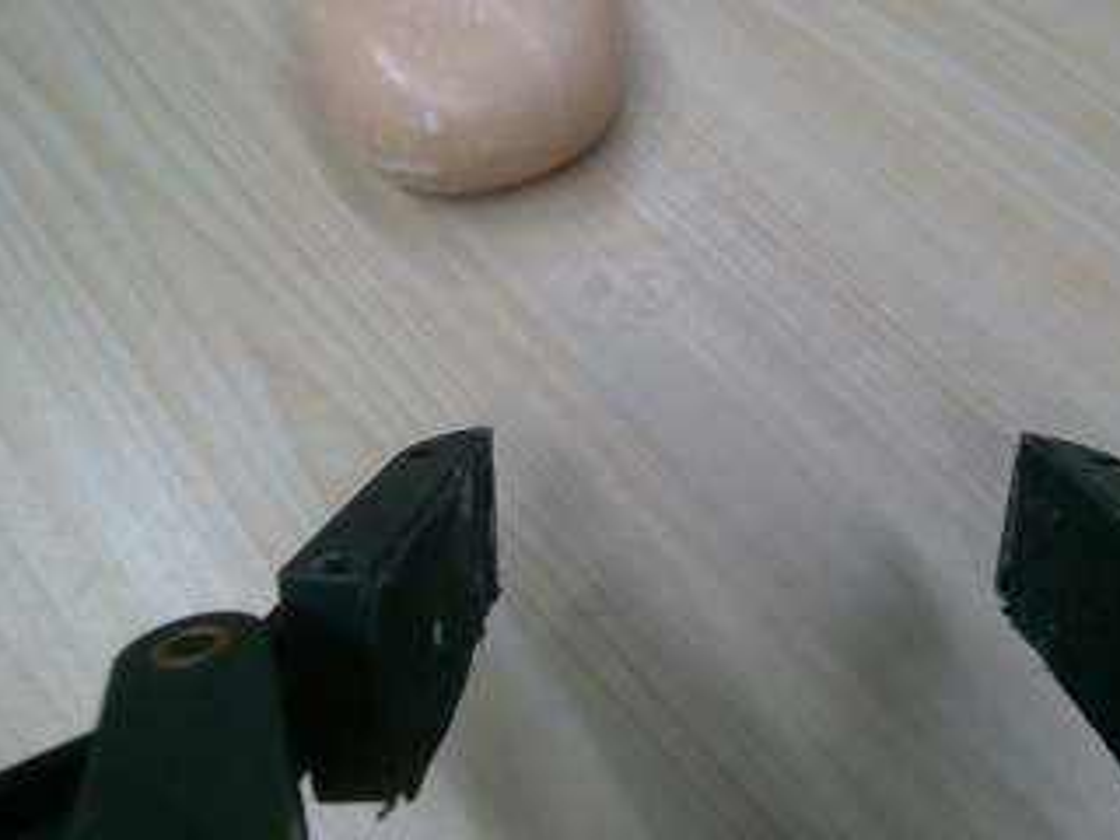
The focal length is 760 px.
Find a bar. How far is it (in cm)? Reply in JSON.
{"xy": [460, 85], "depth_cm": 12.2}
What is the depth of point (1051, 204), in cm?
14.5
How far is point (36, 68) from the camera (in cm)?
15.2
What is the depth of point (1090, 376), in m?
0.13
